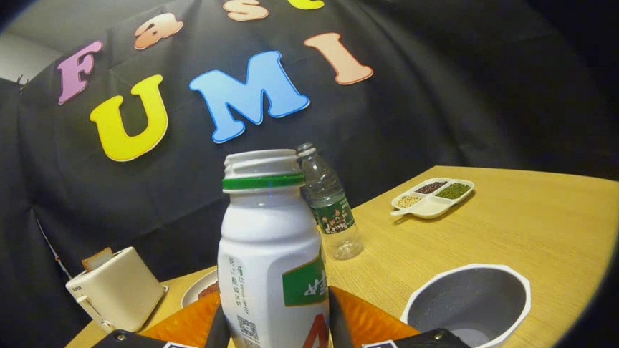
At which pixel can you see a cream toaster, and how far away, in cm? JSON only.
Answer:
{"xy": [117, 288], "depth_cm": 25.9}

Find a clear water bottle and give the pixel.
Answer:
(332, 210)

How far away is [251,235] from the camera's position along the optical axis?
0.09 m

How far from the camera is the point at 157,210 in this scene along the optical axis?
2.046ft

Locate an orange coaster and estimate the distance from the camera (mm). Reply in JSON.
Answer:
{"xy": [375, 319], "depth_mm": 87}

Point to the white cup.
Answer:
(475, 302)

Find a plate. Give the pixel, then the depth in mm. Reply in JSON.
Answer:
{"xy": [197, 288], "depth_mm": 299}

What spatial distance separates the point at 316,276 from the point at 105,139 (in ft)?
2.89

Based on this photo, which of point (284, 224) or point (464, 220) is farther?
point (464, 220)

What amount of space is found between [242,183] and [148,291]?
0.48m

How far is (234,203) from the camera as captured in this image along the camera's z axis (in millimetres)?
97

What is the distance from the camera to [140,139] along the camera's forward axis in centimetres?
62.9

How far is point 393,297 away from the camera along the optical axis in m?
0.21

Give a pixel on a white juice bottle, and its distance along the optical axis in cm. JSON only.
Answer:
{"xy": [272, 267], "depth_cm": 8.5}

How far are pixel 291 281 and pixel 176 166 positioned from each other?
2.322 feet

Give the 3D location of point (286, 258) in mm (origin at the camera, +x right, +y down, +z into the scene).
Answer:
(-9, 38, 87)

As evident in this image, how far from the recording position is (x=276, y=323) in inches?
3.27

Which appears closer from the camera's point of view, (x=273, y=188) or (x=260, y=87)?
(x=273, y=188)

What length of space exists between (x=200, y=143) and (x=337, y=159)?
44.8 centimetres

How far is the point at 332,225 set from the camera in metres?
0.35

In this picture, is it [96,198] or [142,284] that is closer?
[142,284]

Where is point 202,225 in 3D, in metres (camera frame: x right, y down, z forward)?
(-0.333, 0.182, 0.662)

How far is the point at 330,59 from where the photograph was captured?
0.80m
